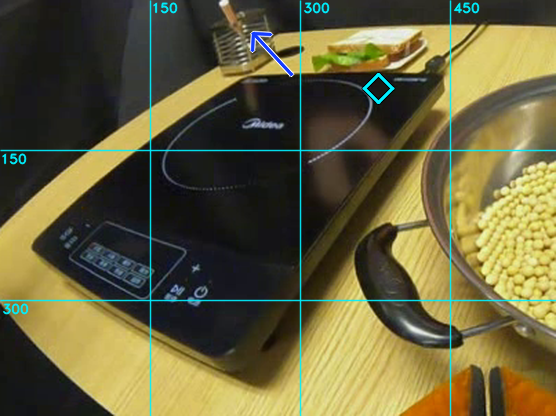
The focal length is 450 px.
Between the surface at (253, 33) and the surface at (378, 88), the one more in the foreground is the surface at (378, 88).
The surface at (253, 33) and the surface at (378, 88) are 16 inches apart.
